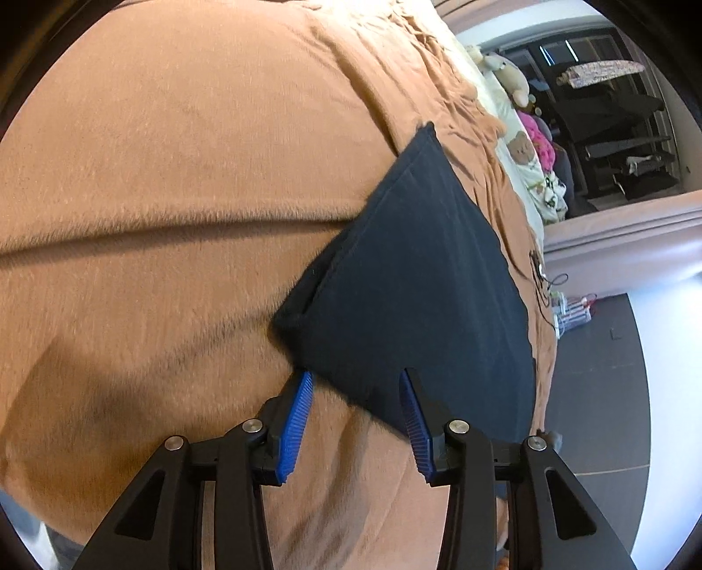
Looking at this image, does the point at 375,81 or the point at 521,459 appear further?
the point at 375,81

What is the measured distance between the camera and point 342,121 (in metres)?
0.17

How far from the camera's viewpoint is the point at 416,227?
182mm

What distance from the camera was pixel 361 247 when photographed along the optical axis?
13.9cm

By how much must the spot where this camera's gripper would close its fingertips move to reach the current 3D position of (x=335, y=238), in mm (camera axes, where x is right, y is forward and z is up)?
(-9, 8, 69)

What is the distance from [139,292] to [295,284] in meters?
0.07

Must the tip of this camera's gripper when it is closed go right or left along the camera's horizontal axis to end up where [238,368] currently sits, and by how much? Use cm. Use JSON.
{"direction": "left", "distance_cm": 4.2}

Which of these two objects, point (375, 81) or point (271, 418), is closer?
point (271, 418)

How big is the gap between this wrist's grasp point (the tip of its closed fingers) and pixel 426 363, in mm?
58

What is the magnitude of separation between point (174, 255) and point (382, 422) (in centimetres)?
12.8

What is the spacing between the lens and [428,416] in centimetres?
8.5

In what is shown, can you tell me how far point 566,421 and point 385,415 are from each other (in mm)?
1819

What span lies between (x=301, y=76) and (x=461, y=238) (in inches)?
8.23

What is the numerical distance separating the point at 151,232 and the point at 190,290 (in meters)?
0.03

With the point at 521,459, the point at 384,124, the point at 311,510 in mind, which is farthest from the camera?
the point at 384,124

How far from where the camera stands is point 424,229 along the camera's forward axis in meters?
0.19

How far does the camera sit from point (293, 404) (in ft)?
0.29

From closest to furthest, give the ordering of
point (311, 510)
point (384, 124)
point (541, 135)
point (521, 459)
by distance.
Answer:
1. point (521, 459)
2. point (311, 510)
3. point (384, 124)
4. point (541, 135)

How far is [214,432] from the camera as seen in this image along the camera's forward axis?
80 millimetres

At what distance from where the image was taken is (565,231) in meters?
1.28

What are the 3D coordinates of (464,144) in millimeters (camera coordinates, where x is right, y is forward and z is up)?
(228, 452, 327)

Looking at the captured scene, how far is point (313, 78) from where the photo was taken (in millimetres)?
156

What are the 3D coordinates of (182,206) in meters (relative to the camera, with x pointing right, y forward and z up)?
(-0.064, 0.082, 0.037)

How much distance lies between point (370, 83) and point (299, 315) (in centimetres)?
23.5

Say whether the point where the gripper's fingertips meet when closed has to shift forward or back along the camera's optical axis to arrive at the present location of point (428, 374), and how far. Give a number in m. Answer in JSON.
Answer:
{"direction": "forward", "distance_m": 0.035}

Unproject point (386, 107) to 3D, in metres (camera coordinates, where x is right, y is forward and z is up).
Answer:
(0.036, 0.232, 0.210)
